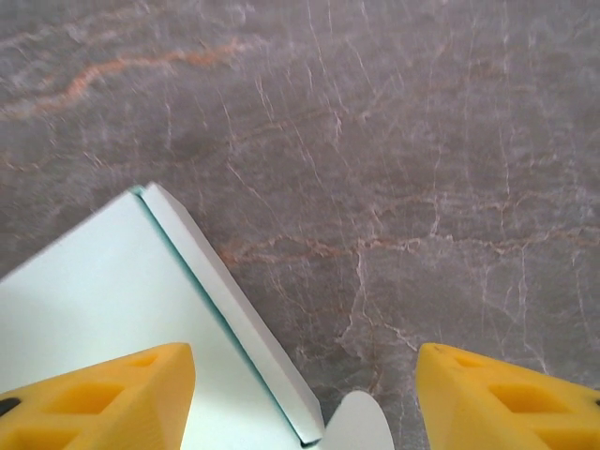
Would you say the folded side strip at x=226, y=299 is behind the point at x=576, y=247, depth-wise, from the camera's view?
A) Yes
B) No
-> B)
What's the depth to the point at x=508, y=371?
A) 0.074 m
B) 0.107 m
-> A)
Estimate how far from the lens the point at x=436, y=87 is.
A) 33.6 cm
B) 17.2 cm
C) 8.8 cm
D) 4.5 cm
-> B)
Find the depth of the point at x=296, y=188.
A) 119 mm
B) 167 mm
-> B)
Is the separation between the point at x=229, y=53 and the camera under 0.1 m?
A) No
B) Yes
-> A)
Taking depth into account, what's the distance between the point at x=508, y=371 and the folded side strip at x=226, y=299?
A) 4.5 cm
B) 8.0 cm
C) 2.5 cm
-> B)
